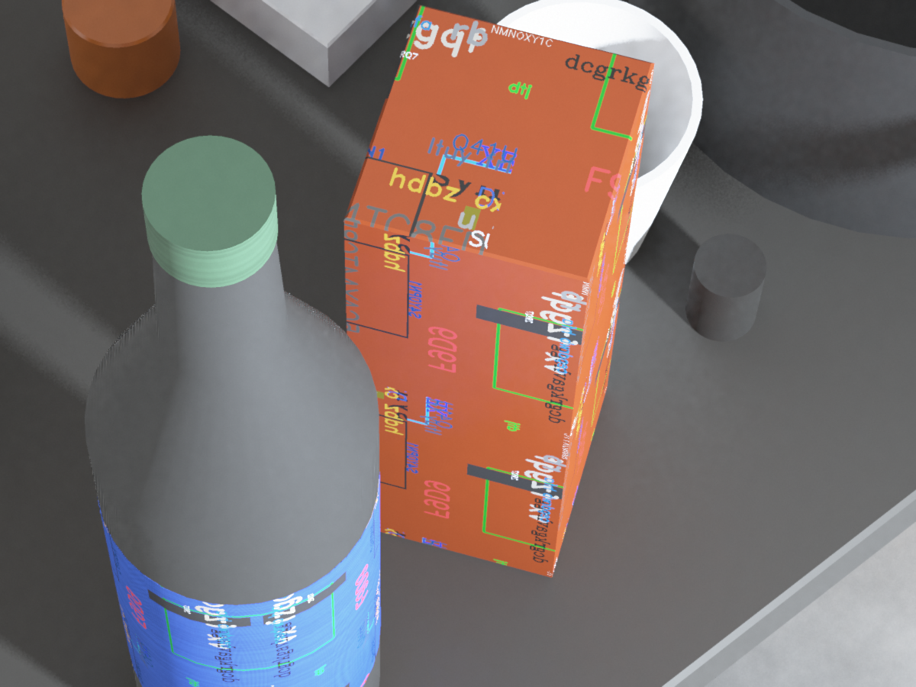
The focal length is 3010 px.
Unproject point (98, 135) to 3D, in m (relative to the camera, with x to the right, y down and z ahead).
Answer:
(-0.123, -0.071, 1.032)

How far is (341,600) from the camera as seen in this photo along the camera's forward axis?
0.822 metres

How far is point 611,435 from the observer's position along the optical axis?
3.227 ft

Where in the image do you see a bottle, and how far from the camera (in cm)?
(236, 450), 73.9 cm

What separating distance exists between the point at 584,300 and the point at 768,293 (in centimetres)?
22.8

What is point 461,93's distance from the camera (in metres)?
0.808

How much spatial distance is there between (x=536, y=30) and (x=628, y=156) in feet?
0.578

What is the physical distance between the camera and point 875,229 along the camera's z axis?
1017 mm

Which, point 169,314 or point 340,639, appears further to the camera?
point 340,639

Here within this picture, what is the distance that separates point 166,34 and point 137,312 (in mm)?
96

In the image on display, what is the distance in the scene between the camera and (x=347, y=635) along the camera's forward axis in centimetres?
84.8

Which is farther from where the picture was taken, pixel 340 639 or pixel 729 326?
pixel 729 326

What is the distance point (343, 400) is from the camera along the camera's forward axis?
29.88 inches

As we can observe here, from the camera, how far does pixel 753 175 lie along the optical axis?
1.019 meters

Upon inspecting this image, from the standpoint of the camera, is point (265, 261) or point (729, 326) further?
point (729, 326)

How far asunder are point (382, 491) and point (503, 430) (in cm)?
7.6

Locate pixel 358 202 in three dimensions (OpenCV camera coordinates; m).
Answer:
(-0.026, -0.037, 0.792)

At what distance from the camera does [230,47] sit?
1049mm
